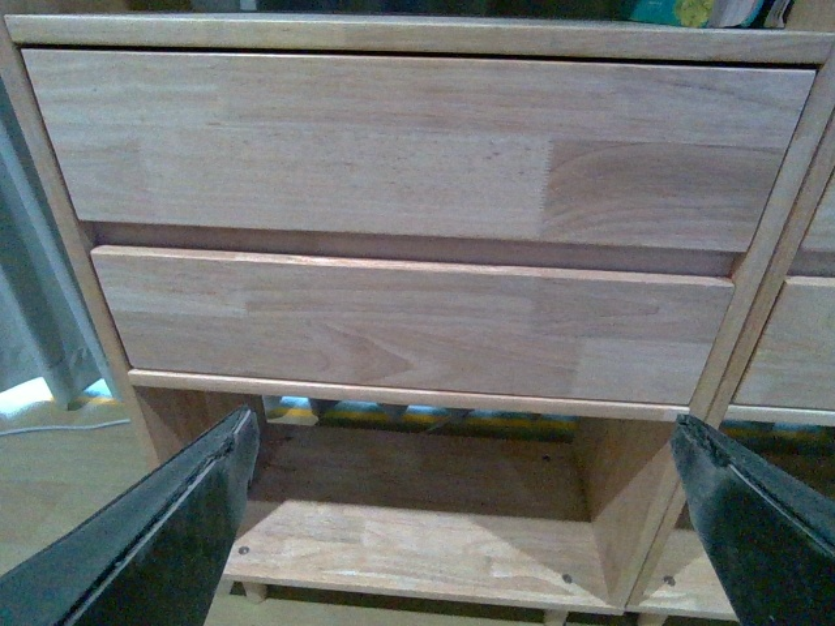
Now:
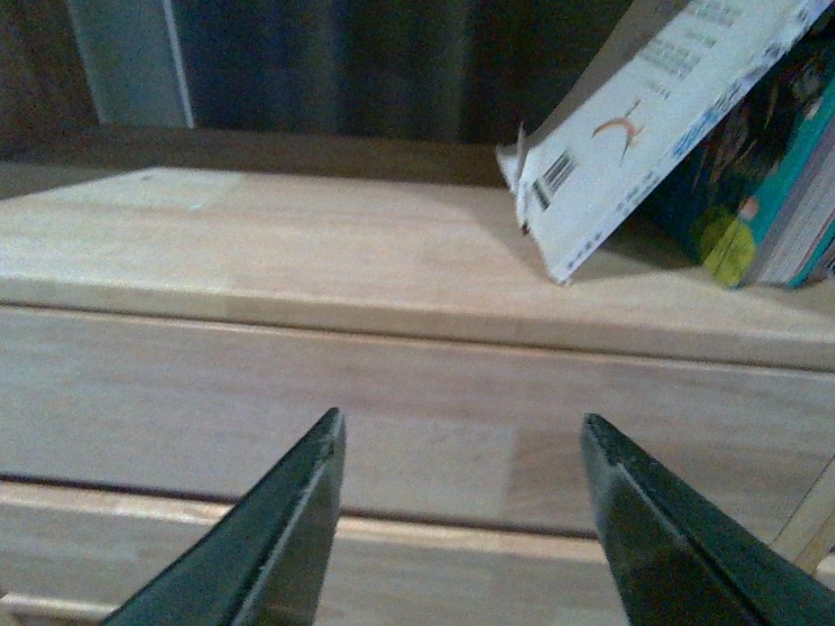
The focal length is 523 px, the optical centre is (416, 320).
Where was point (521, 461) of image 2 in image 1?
[555, 172]
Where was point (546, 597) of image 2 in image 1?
[575, 326]
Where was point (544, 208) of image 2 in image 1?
out of view
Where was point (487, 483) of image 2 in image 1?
[529, 198]
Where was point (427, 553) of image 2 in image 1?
[481, 281]
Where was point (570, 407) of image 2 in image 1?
[590, 114]
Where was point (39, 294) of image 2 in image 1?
[207, 39]
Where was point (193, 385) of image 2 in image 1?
[312, 115]
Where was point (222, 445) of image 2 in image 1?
[328, 176]
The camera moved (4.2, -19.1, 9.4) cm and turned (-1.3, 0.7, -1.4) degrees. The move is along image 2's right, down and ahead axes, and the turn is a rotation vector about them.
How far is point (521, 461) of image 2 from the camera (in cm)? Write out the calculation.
Match in image 1: (555, 172)
Lens distortion: small
Corrected for the turn = (555, 172) rotated by (1.3, -0.7, 1.4) degrees = (553, 163)
Shift in y = 163 − 461 = -298 px
Pixels from centre = 163 − 320 = -157 px
Depth = (focal length × move down − pixels from centre × move ahead) / shift = (523 × (-19.1) − (-157) × 9.4) / (-298) = (-9989.3 − (-1475.8)) / (-298) = -8513.5 / (-298) = 28.6 cm
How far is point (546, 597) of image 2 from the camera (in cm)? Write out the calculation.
Match in image 1: (575, 326)
Lens distortion: small
Corrected for the turn = (575, 326) rotated by (1.3, -0.7, 1.4) degrees = (568, 318)
Shift in y = 318 − 597 = -279 px
Pixels from centre = 318 − 320 = -2 px
Depth = (focal length × move down − pixels from centre × move ahead) / shift = (523 × (-19.1) − (-2) × 9.4) / (-279) = (-9989.3 − (-18.8)) / (-279) = -9970.5 / (-279) = 35.7 cm
